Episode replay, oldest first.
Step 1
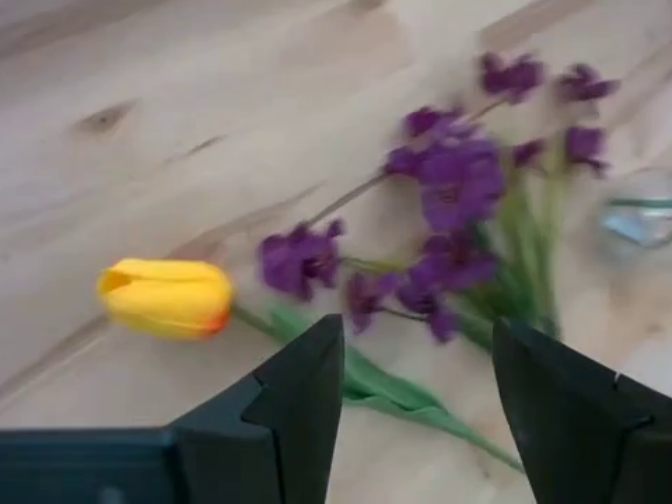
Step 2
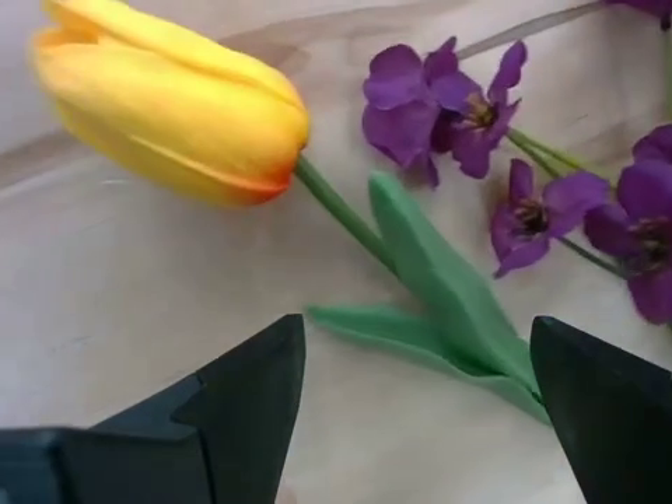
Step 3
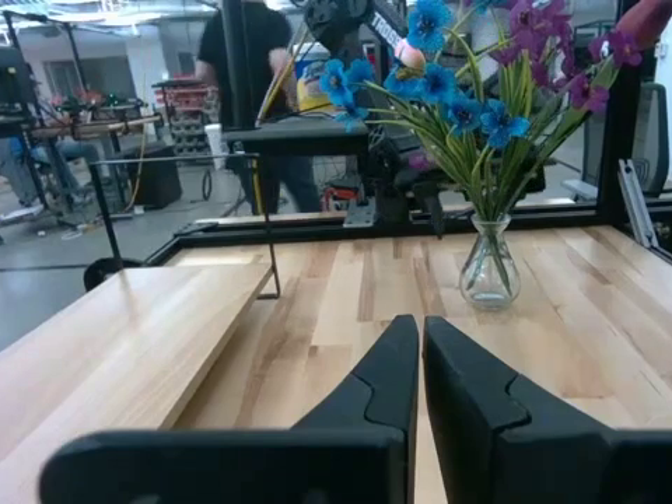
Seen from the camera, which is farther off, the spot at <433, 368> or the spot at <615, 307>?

the spot at <615, 307>

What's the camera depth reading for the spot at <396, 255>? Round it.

74 cm

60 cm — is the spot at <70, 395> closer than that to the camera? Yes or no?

yes

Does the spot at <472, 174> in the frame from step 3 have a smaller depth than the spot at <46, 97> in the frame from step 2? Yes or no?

no

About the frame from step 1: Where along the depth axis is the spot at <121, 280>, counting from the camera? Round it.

18 cm

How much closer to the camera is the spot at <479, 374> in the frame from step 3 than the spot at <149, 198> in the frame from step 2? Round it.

4 cm

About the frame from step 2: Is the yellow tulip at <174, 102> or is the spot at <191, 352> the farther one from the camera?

the spot at <191, 352>

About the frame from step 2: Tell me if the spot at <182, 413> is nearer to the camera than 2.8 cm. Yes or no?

no

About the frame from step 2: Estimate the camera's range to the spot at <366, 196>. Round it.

12 cm

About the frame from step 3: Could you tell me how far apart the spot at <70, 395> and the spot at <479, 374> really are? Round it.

42 cm

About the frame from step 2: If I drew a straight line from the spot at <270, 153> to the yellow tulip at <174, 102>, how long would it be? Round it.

2 cm

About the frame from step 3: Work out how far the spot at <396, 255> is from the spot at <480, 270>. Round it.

22 cm

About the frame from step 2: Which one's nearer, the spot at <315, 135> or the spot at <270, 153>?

the spot at <270, 153>

